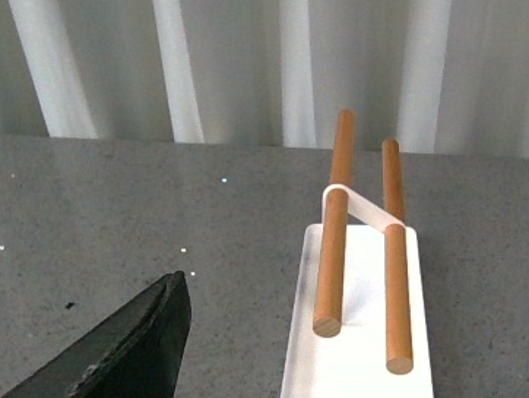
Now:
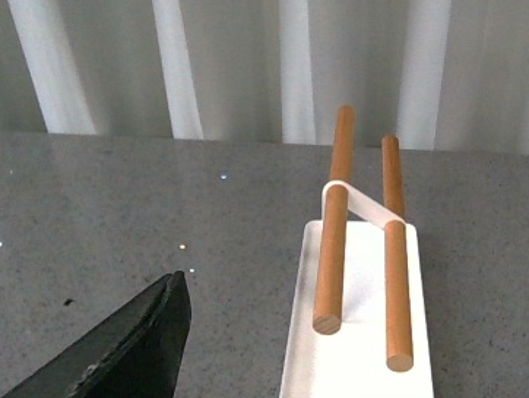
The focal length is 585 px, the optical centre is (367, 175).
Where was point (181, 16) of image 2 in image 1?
[182, 21]
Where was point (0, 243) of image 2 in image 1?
[2, 247]
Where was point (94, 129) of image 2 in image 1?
[95, 133]
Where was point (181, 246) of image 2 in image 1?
[182, 250]
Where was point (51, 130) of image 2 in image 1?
[53, 134]
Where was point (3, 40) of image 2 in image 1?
[5, 44]
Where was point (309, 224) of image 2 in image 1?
[309, 227]
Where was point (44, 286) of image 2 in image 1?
[45, 289]
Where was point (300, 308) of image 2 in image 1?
[300, 311]
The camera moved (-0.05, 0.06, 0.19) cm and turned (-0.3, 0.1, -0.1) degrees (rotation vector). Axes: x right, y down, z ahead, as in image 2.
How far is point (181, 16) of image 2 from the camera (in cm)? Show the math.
Same point in image 1: (182, 21)
Lens distortion: small
Corrected for the turn = (182, 21) rotated by (0.3, -0.1, 0.1) degrees = (181, 17)
Parallax in y = 17 - 16 = 1 px, too small to triangulate
Depth by eye ≈ 62.4 cm
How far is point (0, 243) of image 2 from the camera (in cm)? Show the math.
Same point in image 1: (2, 247)
Lens distortion: small
Corrected for the turn = (2, 247) rotated by (0.3, -0.1, 0.1) degrees = (1, 243)
Parallax in x = 1 - 0 = 1 px, too small to triangulate
Depth by eye ≈ 54.2 cm
